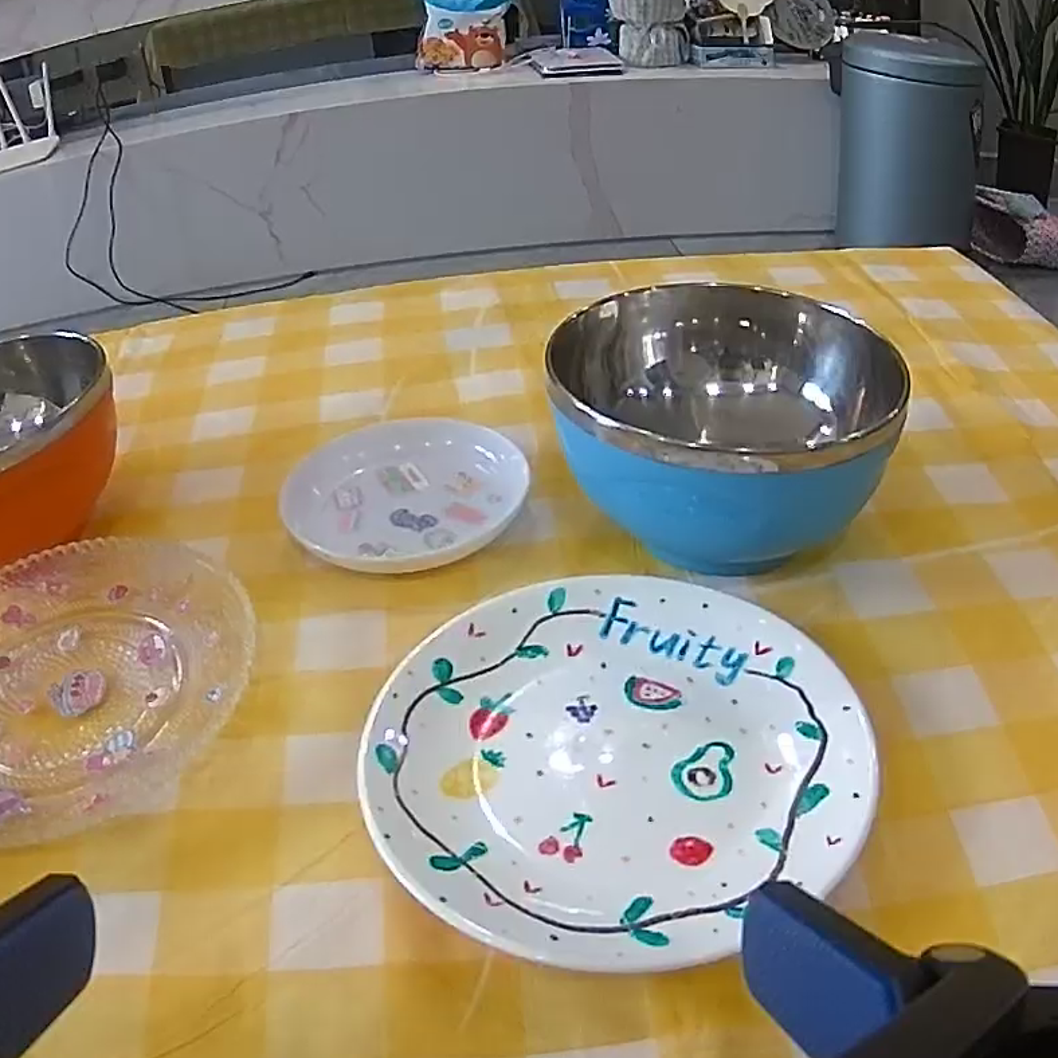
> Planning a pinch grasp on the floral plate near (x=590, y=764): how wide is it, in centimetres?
14.6 cm
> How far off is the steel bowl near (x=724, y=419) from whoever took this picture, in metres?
0.353 m
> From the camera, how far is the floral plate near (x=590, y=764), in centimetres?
28.2 cm
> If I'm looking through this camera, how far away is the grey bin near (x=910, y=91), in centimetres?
126.0 cm
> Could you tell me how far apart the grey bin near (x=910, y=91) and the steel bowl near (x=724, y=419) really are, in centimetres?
136.5 cm
